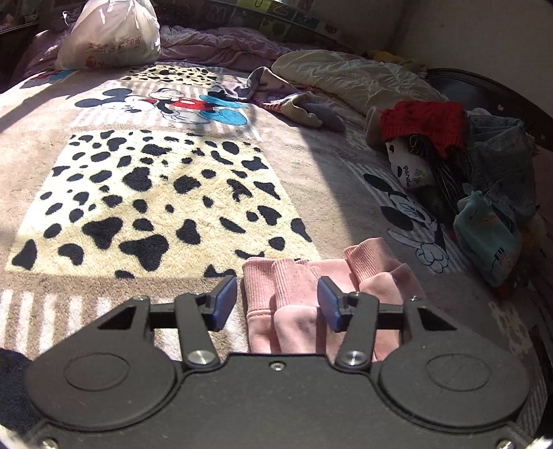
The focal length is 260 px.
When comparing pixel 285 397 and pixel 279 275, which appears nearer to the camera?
pixel 285 397

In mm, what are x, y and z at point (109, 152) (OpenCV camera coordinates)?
(-226, -94, 280)

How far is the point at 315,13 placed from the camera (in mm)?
1203

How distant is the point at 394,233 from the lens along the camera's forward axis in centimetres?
36.3

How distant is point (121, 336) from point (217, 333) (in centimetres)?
11.7

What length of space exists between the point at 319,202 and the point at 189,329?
0.293 m

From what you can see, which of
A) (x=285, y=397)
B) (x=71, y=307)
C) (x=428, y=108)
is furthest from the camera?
(x=428, y=108)

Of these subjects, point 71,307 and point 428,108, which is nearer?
point 71,307

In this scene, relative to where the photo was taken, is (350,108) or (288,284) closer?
(288,284)

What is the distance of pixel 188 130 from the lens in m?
0.382

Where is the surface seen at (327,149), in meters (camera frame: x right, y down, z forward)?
(0.104, -0.153, 0.515)

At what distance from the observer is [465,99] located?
99.6 centimetres

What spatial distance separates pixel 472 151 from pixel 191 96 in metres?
0.645

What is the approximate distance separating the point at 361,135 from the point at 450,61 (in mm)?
1170

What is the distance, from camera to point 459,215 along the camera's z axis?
37.2 cm

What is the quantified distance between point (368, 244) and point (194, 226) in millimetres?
174

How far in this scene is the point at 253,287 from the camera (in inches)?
7.53

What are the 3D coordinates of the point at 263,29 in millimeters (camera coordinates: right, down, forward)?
(-86, -1135, 1201)

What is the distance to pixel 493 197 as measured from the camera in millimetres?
405

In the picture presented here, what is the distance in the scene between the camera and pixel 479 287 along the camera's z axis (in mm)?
340

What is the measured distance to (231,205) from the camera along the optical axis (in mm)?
275

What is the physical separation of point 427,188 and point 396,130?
0.147 metres

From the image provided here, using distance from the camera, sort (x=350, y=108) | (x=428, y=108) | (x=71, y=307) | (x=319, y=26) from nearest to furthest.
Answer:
1. (x=71, y=307)
2. (x=428, y=108)
3. (x=350, y=108)
4. (x=319, y=26)
